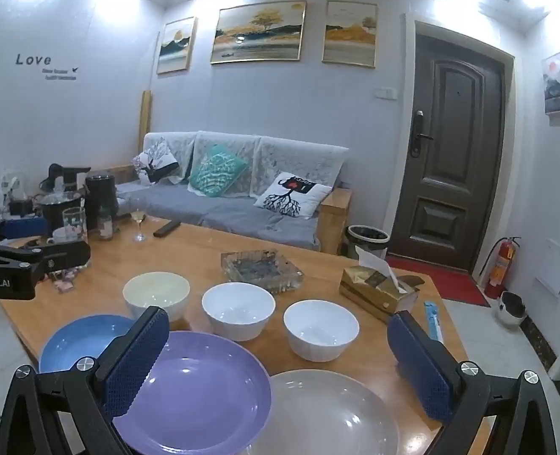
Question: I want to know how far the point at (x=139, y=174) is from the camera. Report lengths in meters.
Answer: 2.00 m

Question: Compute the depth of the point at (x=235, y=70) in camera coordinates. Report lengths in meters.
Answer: 1.88 m

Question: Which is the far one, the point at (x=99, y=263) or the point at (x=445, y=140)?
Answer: the point at (x=445, y=140)

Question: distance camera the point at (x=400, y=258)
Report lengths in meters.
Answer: 2.07 m

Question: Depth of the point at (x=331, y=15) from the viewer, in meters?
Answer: 1.52 m

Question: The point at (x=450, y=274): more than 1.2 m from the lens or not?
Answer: yes

